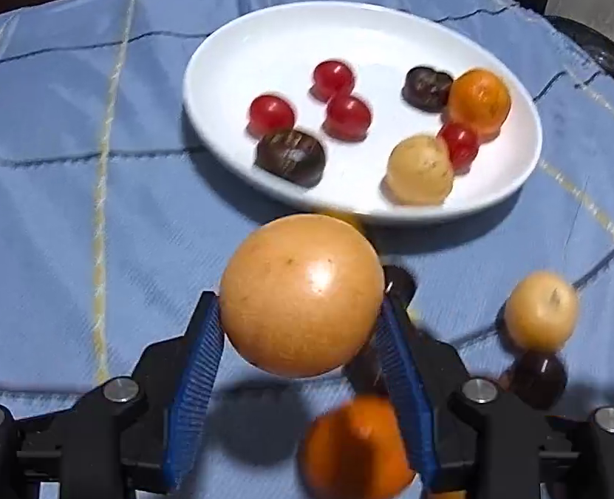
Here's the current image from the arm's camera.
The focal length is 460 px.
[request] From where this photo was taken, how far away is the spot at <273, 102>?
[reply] 27.9 cm, roughly.
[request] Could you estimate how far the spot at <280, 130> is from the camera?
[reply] 26.4 cm.
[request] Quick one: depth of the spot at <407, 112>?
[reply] Estimated at 32.8 cm.
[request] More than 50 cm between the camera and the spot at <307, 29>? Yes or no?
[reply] no
